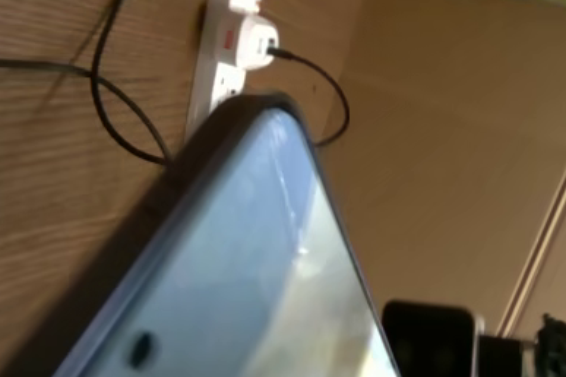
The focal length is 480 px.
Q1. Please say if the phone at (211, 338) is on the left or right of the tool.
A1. left

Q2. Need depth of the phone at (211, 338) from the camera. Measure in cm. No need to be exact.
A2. 5 cm

